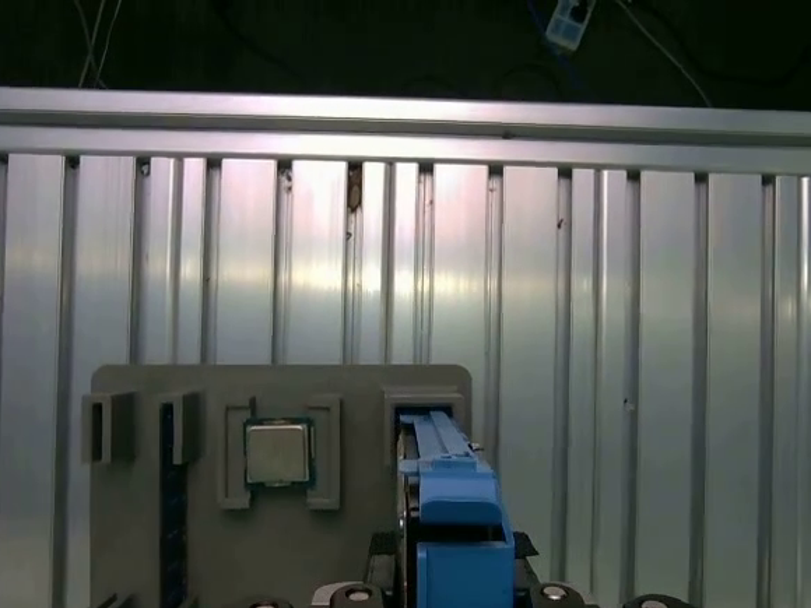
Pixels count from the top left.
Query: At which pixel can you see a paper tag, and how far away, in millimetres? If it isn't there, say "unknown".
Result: unknown
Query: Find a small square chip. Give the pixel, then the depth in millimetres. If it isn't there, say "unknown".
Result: (280,453), 288 mm
